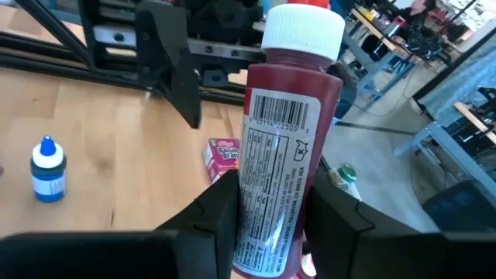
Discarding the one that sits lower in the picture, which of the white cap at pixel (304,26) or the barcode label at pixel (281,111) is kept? the white cap
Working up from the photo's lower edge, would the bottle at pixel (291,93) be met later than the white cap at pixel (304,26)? no
